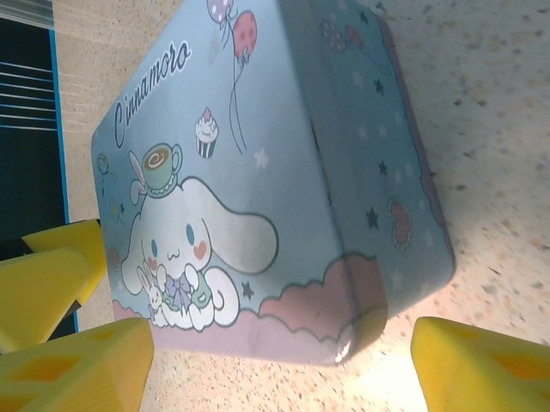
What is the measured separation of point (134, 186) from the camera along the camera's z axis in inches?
6.53

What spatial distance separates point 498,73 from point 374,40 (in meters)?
0.04

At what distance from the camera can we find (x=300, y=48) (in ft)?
0.29

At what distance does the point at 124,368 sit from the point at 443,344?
7.5 cm

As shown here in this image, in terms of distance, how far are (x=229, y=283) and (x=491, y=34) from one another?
126 millimetres

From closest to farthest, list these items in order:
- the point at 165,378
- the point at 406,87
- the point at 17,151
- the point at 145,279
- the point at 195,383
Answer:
the point at 406,87 → the point at 145,279 → the point at 195,383 → the point at 165,378 → the point at 17,151

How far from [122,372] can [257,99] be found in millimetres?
78

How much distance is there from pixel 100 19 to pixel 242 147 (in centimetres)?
42.1

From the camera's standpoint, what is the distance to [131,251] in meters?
0.17

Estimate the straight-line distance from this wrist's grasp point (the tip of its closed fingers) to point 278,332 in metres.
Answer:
0.002

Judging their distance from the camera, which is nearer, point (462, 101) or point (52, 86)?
point (462, 101)

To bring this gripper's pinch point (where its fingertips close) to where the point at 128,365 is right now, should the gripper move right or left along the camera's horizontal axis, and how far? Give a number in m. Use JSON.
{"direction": "left", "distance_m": 0.038}

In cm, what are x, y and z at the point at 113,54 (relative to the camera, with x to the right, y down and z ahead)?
(-18.5, -17.6, 37.9)

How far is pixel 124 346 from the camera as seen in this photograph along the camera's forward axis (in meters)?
0.08

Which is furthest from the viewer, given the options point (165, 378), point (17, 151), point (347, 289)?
point (17, 151)

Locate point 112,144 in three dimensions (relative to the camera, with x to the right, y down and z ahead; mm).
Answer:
(-90, -36, 184)

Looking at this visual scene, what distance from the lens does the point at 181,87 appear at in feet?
0.41

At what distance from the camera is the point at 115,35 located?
1.215 ft

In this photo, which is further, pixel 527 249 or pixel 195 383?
pixel 195 383

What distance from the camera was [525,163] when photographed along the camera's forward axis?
11.3cm

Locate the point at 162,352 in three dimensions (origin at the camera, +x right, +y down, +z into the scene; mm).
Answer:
(-115, 145, 339)

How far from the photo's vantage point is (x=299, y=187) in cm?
8.7

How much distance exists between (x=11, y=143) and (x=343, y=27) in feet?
2.29

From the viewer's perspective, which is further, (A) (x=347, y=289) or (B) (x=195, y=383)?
(B) (x=195, y=383)

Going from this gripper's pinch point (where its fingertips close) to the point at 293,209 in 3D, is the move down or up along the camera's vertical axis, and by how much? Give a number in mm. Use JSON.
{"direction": "up", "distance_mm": 35}

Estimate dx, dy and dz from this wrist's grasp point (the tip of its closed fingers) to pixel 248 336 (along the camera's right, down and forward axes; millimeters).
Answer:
(-10, 5, 11)

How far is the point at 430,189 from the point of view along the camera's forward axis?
0.13 metres
